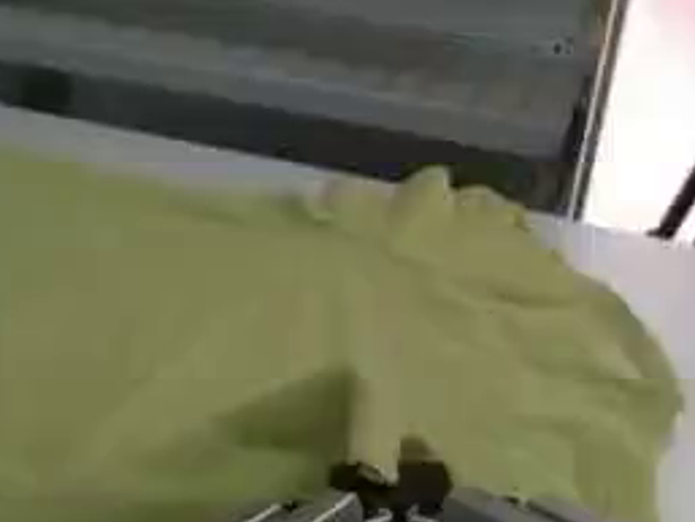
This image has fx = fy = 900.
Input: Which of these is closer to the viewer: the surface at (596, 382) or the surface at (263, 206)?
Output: It looks like the surface at (596, 382) is nearer.
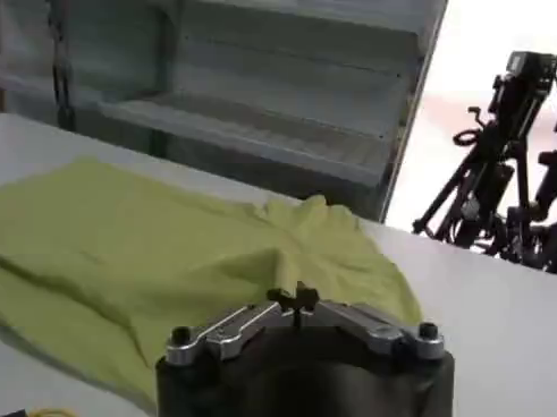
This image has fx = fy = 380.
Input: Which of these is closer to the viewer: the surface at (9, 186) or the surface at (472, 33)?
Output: It looks like the surface at (9, 186) is nearer.
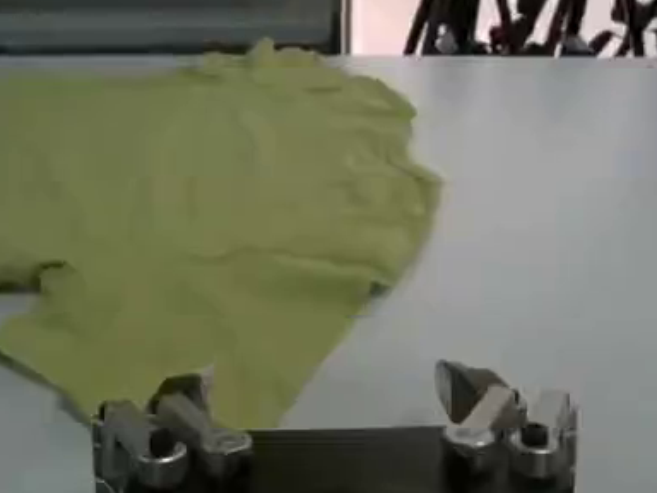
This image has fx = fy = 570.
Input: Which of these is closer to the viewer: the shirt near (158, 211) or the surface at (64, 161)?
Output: It looks like the shirt near (158, 211) is nearer.
